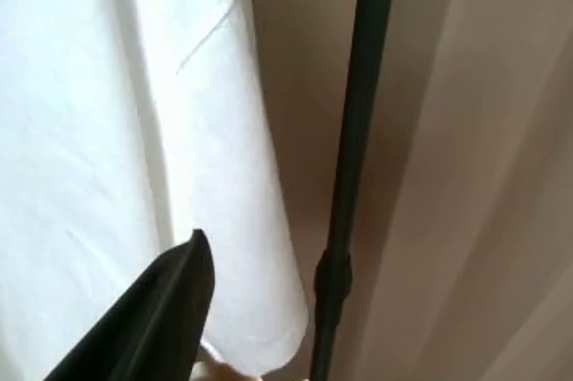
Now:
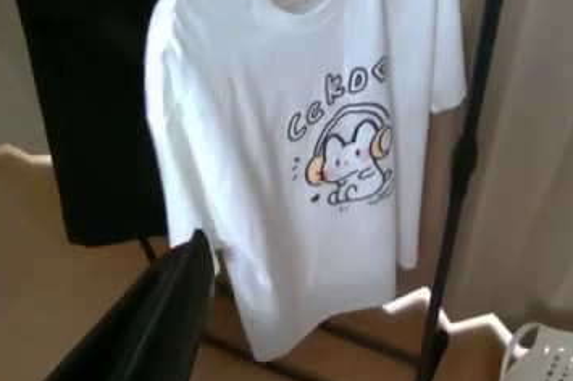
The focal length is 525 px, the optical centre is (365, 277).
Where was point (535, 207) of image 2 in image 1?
[437, 307]
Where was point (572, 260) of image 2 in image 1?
[478, 366]
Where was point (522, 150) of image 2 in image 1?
[421, 245]
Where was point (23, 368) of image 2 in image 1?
out of view
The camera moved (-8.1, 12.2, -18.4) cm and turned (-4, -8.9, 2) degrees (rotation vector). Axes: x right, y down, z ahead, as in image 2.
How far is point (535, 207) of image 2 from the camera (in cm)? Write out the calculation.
Match in image 1: (437, 307)
Lens distortion: small
With the camera's turn undone = (437, 307) rotated by (4, 8.9, -2) degrees = (523, 267)
Shift in y = 267 − 207 = 60 px
Pixels from centre = 267 − 277 = -10 px
Depth = (focal length × move down − pixels from centre × move ahead) / shift = (525 × 12.2 − (-10) × (-18.4)) / 60 = (6405 − 184) / 60 = 6221 / 60 = 103.7 cm
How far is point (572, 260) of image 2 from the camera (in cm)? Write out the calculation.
Match in image 1: (478, 366)
Lens distortion: small
With the camera's turn undone = (478, 366) rotated by (4, 8.9, -2) degrees = (568, 326)
Shift in y = 326 − 260 = 66 px
Pixels from centre = 326 − 277 = 49 px
Depth = (focal length × move down − pixels from centre × move ahead) / shift = (525 × 12.2 − 49 × (-18.4)) / 66 = (6405 − (-901.6)) / 66 = 7306.6 / 66 = 110.7 cm
